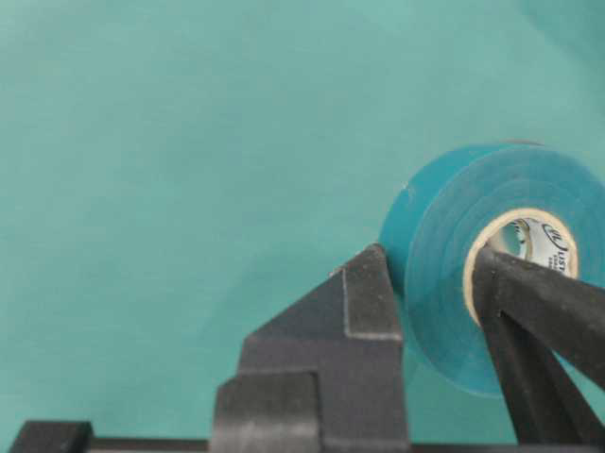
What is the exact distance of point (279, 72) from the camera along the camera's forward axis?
9.41 inches

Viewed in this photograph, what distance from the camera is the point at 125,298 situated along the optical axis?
0.208 meters

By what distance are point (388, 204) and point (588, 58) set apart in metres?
0.130

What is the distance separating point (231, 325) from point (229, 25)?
0.114 metres

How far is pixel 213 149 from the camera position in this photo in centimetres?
22.6

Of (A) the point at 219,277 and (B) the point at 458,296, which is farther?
(A) the point at 219,277

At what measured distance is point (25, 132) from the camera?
0.207 meters

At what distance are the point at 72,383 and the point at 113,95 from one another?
0.100 metres

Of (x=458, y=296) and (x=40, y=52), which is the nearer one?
(x=458, y=296)

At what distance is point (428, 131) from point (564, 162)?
10.3 cm

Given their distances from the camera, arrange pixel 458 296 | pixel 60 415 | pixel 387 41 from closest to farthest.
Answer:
pixel 458 296 → pixel 60 415 → pixel 387 41

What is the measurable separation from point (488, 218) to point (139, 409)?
128mm

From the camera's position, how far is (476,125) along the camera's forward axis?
0.261 m

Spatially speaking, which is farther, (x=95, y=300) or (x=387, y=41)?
(x=387, y=41)

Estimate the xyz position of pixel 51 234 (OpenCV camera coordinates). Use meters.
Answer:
(-0.082, 0.000, 0.204)

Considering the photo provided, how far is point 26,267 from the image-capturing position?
0.200 meters

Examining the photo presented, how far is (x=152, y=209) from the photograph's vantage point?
21.5 centimetres

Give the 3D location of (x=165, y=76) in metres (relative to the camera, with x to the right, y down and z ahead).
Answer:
(-0.049, -0.058, 0.225)

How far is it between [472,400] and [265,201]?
0.367ft

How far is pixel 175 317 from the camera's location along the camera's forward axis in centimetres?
21.2

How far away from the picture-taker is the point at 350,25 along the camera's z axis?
0.823 ft

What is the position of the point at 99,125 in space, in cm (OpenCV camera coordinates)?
(-6.9, -3.8, 21.4)

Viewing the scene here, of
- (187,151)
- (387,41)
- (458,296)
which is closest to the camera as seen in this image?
(458,296)
